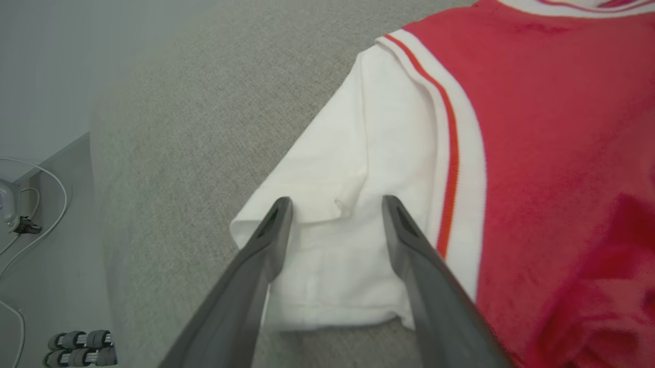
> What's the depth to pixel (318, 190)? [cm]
11.6 centimeters.
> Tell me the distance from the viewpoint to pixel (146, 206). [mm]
161 millimeters.
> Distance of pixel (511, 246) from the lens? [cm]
8.0 centimeters.
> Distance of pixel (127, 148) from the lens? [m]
0.203 meters.
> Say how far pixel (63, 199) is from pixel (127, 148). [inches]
33.2 inches.
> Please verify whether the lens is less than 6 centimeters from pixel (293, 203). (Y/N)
N.
